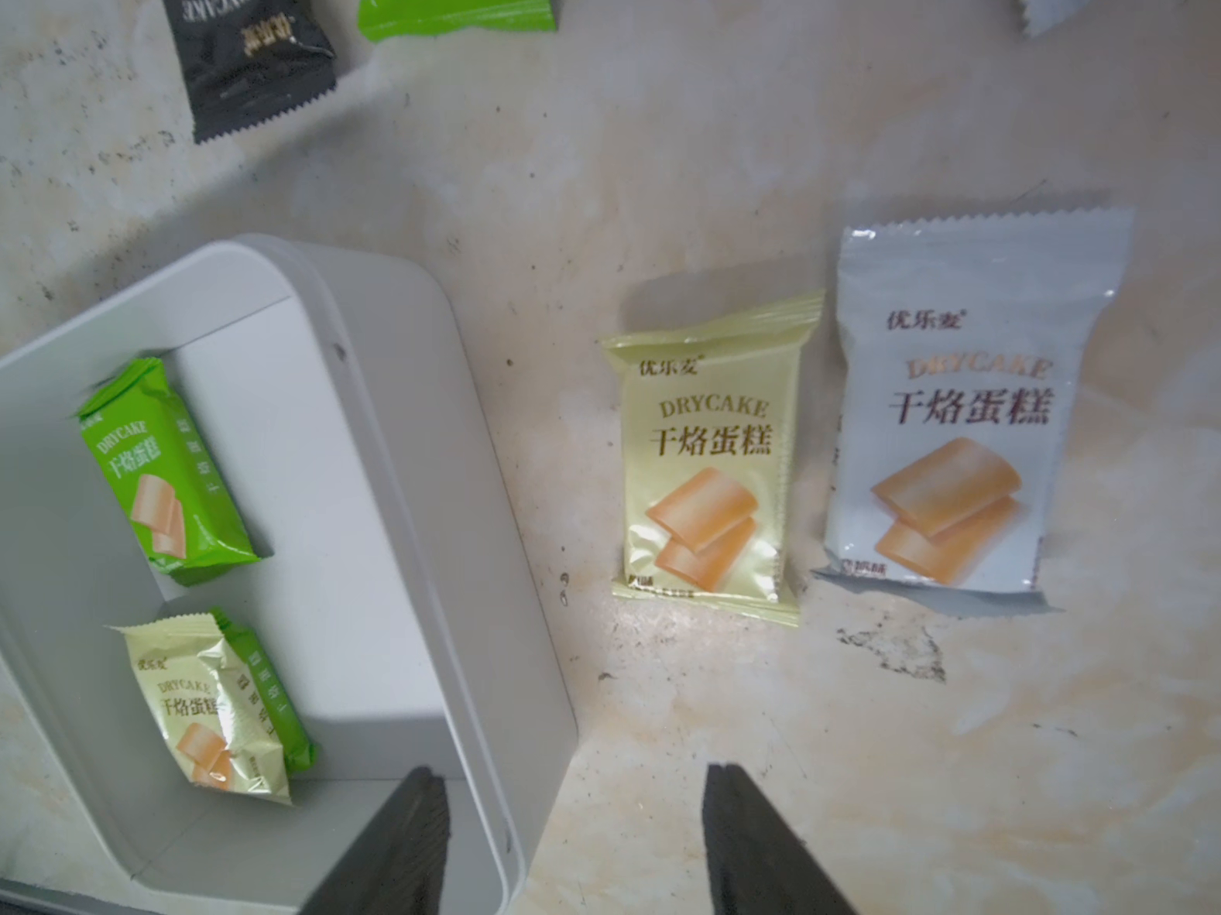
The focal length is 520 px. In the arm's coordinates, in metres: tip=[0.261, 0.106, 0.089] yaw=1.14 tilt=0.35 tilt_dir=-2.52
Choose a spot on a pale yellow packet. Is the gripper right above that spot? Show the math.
Pale yellow packet: pixel (198, 687)
Going straight down, the gripper lands at: (647, 594)
Error right in the picture ≈ -0.166 m
Error up in the picture ≈ -0.054 m
Picture right, in the arm's axes = (cos(yaw), sin(yaw)) = (cos(1.14), sin(1.14)) = (0.418, 0.909)
Picture up, in the arm's axes = (-sin(yaw), cos(yaw)) = (-0.909, 0.418)
Move = error right * picture right + error up * picture up = -0.166 * (0.418, 0.909) + (-0.054) * (-0.909, 0.418) = (-0.020, -0.173) m
Goal = tip + move = (0.261, 0.106) + (-0.020, -0.173) = (0.241, -0.067) m
Distance to move = sqrt((-0.020)^2 + (-0.173)^2) = 0.174 m
Lined up (within 0.02 m)? 0.174 >= 0.02, so no
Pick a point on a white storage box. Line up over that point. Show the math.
White storage box: pixel (364, 577)
Going straight down, the gripper lands at: (647, 594)
Error right in the picture ≈ -0.111 m
Error up in the picture ≈ -0.018 m (measured in the arm's xy plane; from this camera angle, the point appears above the landing spot)
Picture right, in the arm's axes = (cos(yaw), sin(yaw)) = (cos(1.14), sin(1.14)) = (0.418, 0.909)
Picture up, in the arm's axes = (-sin(yaw), cos(yaw)) = (-0.909, 0.418)
Move = error right * picture right + error up * picture up = -0.111 * (0.418, 0.909) + (-0.018) * (-0.909, 0.418) = (-0.030, -0.108) m
Goal = tip + move = (0.261, 0.106) + (-0.030, -0.108) = (0.231, -0.002) m
Distance to move = sqrt((-0.030)^2 + (-0.108)^2) = 0.112 m
Lined up before the move (within 0.02 m)? 0.112 >= 0.02, so no
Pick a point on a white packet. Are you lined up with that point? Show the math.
White packet: pixel (968, 300)
Going straight down, the gripper lands at: (647, 594)
Error right in the picture ≈ 0.067 m
Error up in the picture ≈ 0.077 m
Picture right, in the arm's axes = (cos(yaw), sin(yaw)) = (cos(1.14), sin(1.14)) = (0.418, 0.909)
Picture up, in the arm's axes = (-sin(yaw), cos(yaw)) = (-0.909, 0.418)
Move = error right * picture right + error up * picture up = 0.067 * (0.418, 0.909) + 0.077 * (-0.909, 0.418) = (-0.042, 0.093) m
Goal = tip + move = (0.261, 0.106) + (-0.042, 0.093) = (0.219, 0.199) m
Distance to move = sqrt((-0.042)^2 + 0.093^2) = 0.102 m
Lined up (within 0.02 m)? 0.102 >= 0.02, so no
